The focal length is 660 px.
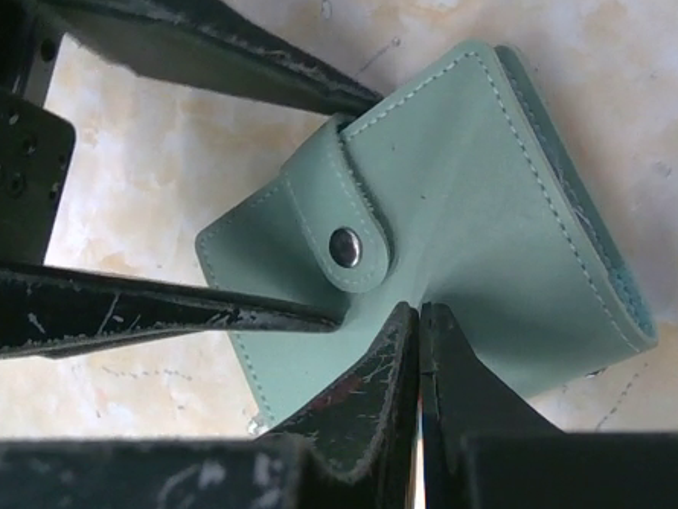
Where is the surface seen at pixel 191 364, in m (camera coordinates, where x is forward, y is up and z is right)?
(0.235, -0.037, -0.049)

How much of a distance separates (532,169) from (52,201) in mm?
121

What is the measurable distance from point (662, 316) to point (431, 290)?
5.2 cm

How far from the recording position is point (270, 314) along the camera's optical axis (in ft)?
0.501

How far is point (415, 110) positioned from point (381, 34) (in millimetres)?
38

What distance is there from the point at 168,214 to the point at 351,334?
0.096 m

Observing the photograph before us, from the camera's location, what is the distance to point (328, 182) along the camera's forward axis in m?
0.160

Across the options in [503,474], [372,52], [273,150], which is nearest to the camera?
[503,474]

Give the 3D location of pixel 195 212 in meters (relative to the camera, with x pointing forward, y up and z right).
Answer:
(0.225, 0.014, -0.046)

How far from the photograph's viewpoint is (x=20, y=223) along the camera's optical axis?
169 millimetres

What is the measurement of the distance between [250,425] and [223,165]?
0.084m

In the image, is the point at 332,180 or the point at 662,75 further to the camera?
the point at 332,180

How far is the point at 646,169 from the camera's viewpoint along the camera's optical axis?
5.34 inches

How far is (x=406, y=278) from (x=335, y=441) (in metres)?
0.080

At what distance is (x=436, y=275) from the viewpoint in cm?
14.8

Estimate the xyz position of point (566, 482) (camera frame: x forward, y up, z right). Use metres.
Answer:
(0.032, -0.011, 0.011)

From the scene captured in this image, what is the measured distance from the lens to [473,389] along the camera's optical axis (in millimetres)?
93

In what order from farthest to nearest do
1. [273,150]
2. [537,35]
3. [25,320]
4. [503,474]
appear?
1. [273,150]
2. [537,35]
3. [25,320]
4. [503,474]

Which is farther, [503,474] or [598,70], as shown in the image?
[598,70]

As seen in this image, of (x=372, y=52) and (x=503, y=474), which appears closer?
(x=503, y=474)

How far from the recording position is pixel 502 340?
0.142 meters

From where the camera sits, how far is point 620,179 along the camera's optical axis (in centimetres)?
13.9

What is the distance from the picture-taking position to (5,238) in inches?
6.50
